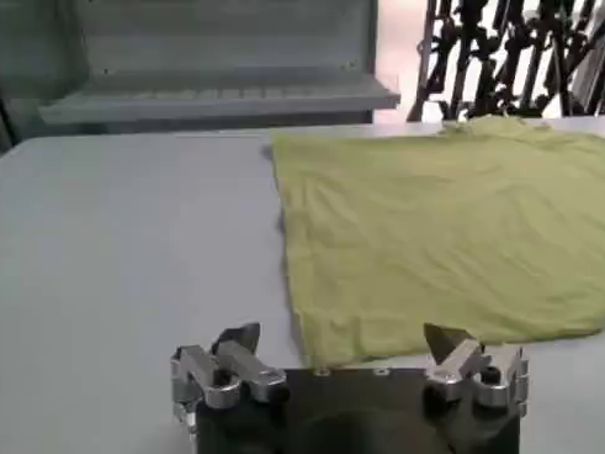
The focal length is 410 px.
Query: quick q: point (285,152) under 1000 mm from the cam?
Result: yep
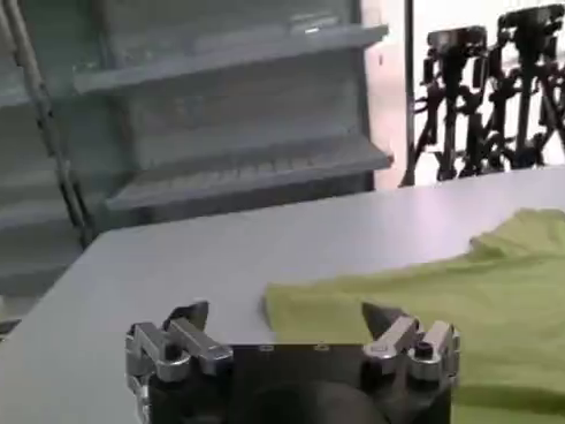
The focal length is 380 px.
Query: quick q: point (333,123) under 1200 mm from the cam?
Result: nope
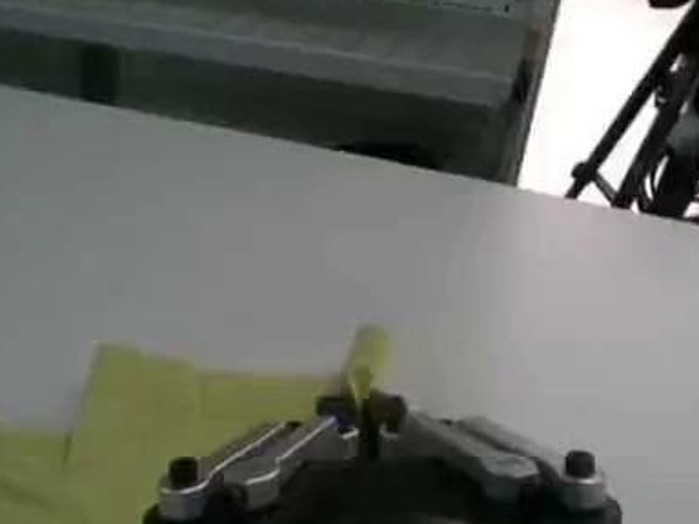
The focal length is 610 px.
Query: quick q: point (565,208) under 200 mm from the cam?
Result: nope
